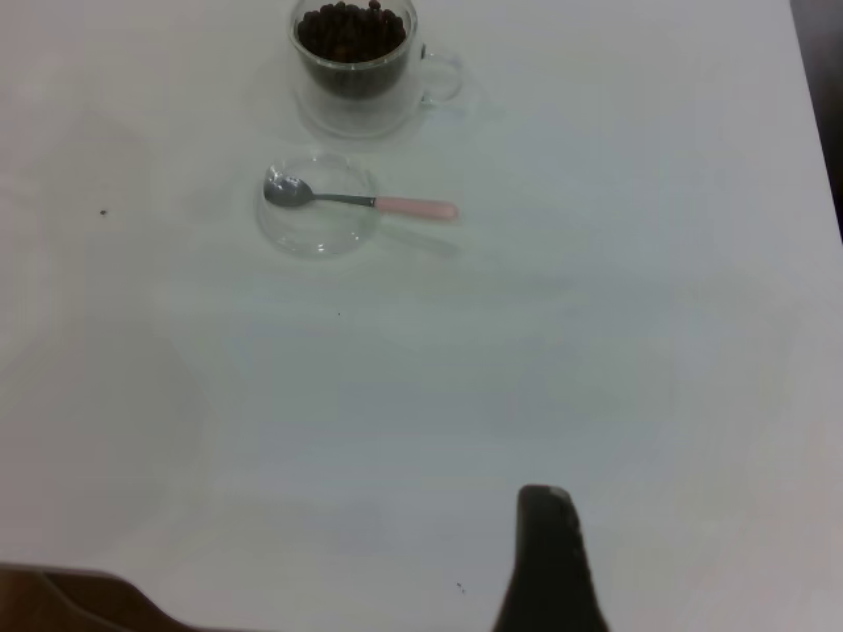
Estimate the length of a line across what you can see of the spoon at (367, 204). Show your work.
Real span ≈ 12.4 cm
Edges: (263, 183), (436, 219)
Apparent span = √((436 − 263)² + (219 − 183)²) = 177 px
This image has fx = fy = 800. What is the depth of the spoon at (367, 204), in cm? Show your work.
Depth = focal length × real span / apparent span = 800 × 12.4 / 177 = 56.0 cm
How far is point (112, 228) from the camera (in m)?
0.552
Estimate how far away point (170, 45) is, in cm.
63.5
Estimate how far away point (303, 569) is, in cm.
44.5
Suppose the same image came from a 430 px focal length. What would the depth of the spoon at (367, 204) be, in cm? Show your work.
Depth = focal length × real span / apparent span = 430 × 12.4 / 177 = 30.1 cm
